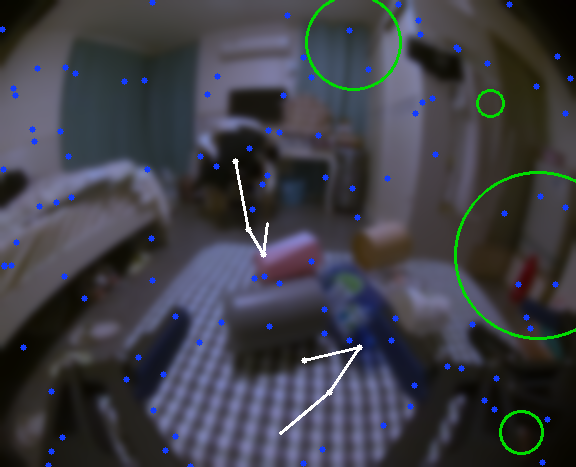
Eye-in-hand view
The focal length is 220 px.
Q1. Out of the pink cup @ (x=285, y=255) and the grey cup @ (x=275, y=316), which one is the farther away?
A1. The pink cup

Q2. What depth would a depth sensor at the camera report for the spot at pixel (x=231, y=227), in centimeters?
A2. Approx. 189.2 centimetres

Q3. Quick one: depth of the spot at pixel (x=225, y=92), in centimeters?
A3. Approx. 232.5 centimetres

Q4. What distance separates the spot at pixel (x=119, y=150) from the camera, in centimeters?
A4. Approx. 228.1 centimetres

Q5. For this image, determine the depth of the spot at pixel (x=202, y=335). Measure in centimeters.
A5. Approx. 23.6 centimetres

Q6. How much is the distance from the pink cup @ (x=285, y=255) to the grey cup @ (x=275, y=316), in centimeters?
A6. Approx. 13.9 centimetres

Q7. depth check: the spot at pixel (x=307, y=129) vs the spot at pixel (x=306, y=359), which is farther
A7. The spot at pixel (x=307, y=129)

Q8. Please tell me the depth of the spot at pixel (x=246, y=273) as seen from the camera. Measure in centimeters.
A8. Approx. 36.4 centimetres

